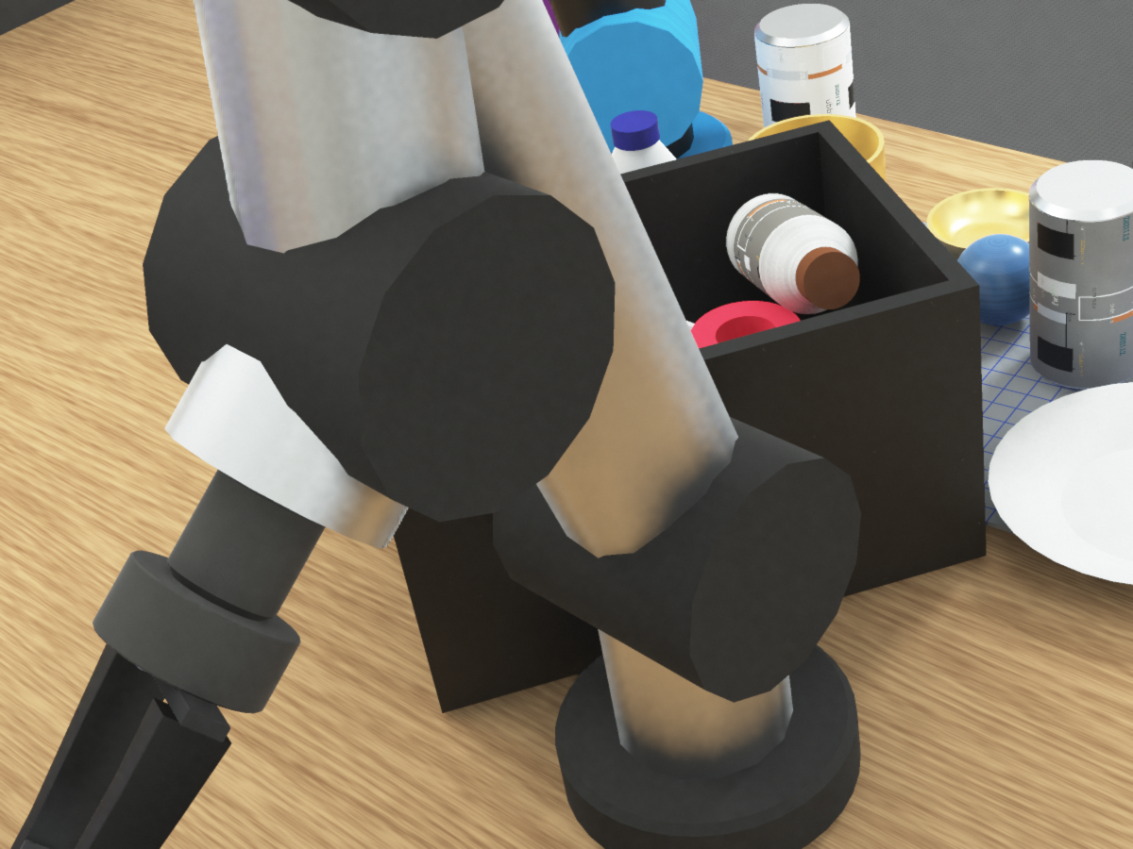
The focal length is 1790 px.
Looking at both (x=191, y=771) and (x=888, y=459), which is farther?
(x=888, y=459)

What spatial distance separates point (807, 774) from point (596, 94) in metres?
0.590

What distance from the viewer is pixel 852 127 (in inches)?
45.86

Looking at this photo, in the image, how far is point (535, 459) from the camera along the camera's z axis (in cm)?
59.6

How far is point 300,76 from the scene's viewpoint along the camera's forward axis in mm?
526

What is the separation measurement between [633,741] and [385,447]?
0.321 meters

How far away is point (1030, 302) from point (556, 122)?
54.1 centimetres

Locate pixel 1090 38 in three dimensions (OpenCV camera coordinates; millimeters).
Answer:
(859, -633, 2927)

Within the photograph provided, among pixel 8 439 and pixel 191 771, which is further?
pixel 8 439

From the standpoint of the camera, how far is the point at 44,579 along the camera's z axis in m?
1.070

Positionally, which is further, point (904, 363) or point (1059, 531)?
point (1059, 531)

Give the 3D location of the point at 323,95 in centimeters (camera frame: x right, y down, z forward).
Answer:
(-7.2, -9.7, 52.8)

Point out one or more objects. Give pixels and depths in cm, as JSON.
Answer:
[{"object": "can", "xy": [1082, 274], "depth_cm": 100.6}, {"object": "bowl", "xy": [979, 217], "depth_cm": 122.2}]

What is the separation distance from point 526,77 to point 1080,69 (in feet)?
8.070

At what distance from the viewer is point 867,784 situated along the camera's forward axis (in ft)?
2.758

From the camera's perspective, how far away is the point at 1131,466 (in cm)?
98.7

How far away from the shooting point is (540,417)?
0.590m

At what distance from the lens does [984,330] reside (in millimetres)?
1123
